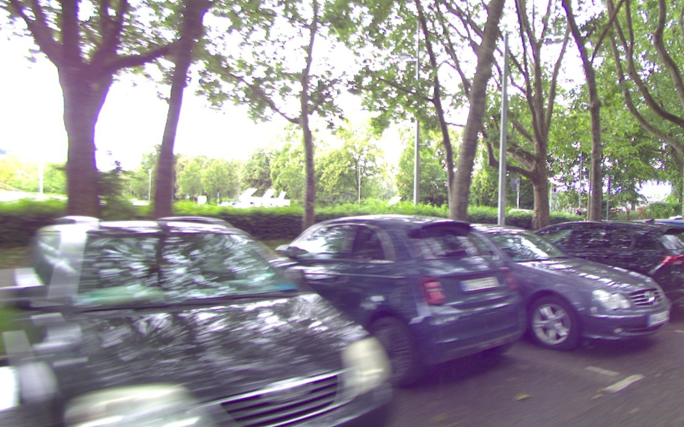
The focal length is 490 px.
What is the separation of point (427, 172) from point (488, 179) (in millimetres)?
9470

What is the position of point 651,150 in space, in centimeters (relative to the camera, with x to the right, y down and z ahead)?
(2789, -548, 4166)

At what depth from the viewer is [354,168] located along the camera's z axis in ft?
239

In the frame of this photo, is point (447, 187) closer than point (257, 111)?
No

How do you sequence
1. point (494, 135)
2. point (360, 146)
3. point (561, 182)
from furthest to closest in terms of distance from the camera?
point (360, 146) → point (561, 182) → point (494, 135)

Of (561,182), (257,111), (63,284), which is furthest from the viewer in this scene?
(561,182)

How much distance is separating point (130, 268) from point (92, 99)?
9.90 m

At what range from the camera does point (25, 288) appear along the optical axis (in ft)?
9.47

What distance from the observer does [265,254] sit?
3.74m

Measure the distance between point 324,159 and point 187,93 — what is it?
6977 centimetres

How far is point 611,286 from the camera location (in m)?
5.11

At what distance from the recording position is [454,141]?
5758cm

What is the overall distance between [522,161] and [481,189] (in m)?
25.2

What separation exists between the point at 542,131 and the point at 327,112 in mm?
11181

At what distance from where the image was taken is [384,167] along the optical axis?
7067cm

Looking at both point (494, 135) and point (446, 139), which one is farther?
point (494, 135)

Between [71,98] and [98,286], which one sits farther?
[71,98]

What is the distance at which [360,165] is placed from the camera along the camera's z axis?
245 ft

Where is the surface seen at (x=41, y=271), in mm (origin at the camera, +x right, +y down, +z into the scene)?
(-2624, 486, 4536)

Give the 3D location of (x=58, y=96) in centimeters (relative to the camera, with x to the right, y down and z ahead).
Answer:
(-661, -264, 1205)

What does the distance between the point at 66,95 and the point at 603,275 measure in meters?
12.1

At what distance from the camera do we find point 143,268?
506cm

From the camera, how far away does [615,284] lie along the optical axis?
5.22m
